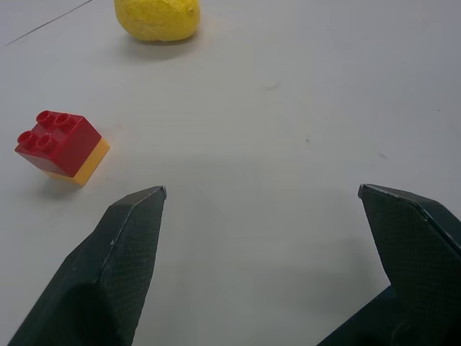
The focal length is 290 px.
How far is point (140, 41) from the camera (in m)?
0.239
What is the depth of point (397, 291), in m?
0.076
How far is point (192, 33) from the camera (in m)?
0.225
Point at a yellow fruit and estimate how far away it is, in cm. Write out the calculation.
Position in the image: (149, 19)
Opposite edges: (119, 20), (199, 20)
Apparent size = 199 - 119 = 80 px
Physical size ≈ 6.2 cm
Depth = focal length · physical size / apparent size = 290 · 6.2 / 80 = 22.5 cm
